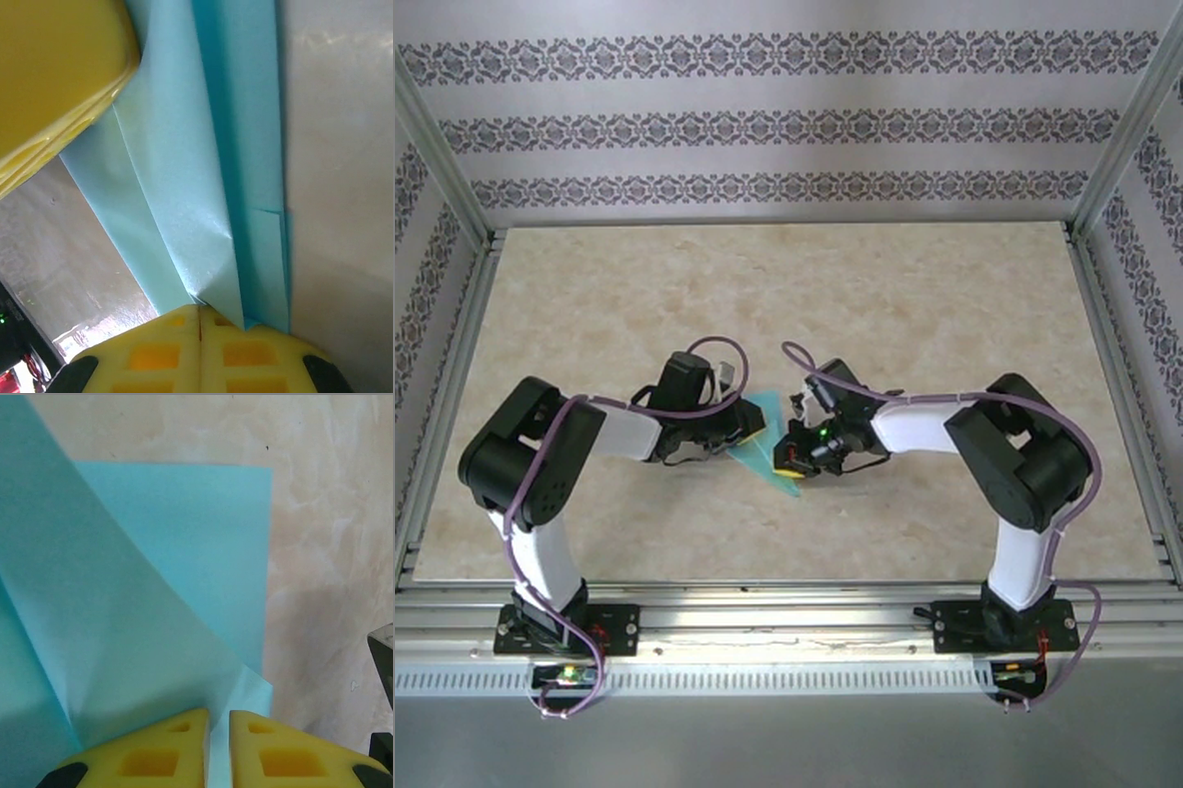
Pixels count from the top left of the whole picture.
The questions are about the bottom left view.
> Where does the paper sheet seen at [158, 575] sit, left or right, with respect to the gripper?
Left.
